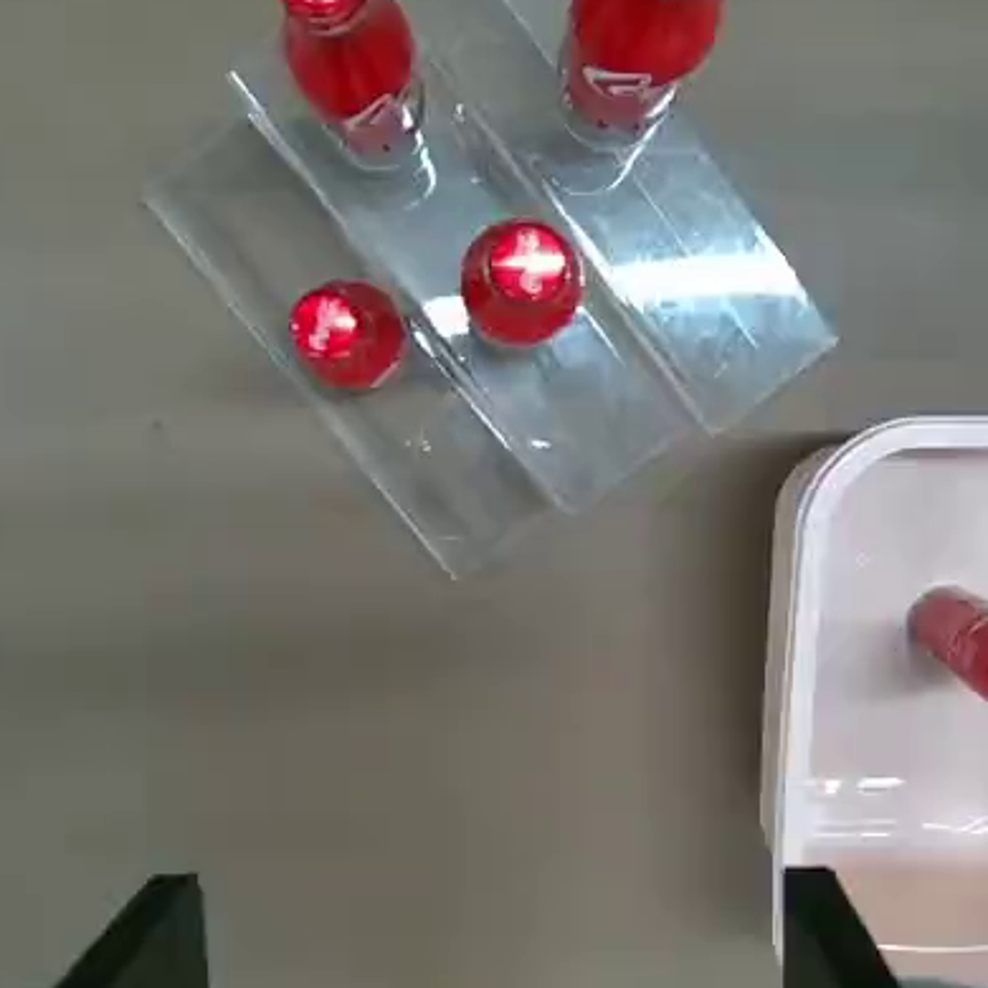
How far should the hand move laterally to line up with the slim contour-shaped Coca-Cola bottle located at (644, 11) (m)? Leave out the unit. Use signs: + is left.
-0.036

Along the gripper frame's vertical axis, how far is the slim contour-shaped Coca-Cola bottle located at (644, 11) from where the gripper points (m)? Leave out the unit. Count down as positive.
-0.200

